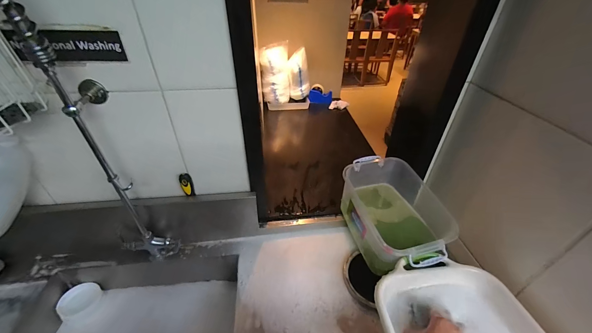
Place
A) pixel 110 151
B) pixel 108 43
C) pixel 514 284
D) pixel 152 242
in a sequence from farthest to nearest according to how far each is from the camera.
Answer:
pixel 152 242 > pixel 110 151 > pixel 514 284 > pixel 108 43

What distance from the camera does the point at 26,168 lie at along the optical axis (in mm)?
667

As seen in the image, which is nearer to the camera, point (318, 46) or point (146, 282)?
point (146, 282)

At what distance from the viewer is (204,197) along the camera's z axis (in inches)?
32.44

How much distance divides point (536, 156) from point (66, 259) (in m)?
1.403

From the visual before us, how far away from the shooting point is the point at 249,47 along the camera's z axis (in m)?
0.567

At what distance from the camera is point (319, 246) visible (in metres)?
0.883

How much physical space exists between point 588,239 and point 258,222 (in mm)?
792

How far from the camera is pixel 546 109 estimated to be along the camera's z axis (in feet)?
1.788

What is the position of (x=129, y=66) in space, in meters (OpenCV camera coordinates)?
(-0.383, -0.230, 0.582)

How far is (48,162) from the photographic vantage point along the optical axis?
27.36 inches

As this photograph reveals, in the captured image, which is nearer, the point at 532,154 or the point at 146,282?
the point at 532,154

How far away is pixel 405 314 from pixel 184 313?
2.253ft

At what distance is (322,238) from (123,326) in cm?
70.2

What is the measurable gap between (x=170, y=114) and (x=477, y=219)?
0.886 metres

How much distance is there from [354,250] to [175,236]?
0.610 metres

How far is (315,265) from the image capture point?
32.54 inches

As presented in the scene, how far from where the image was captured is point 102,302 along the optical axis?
2.789ft

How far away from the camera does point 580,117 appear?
0.485 metres

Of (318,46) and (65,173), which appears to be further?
(318,46)

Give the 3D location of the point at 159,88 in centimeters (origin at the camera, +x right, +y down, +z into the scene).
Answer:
(-32.4, -18.5, 60.0)

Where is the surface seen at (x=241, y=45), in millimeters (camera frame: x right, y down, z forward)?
(-120, -269, 560)

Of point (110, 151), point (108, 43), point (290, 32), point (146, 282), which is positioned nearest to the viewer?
point (108, 43)
